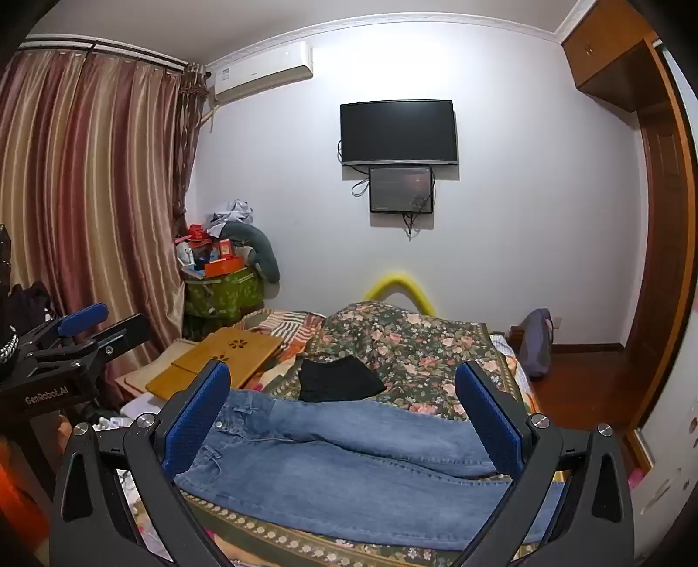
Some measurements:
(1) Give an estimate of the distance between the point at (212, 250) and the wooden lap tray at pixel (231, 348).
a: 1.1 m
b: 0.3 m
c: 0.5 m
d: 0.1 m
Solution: a
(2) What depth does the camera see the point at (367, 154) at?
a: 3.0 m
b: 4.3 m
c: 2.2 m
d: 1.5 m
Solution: d
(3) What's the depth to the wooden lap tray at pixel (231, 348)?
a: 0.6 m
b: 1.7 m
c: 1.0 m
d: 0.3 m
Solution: c
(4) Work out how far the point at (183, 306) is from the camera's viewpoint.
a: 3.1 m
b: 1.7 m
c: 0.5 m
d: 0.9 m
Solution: b
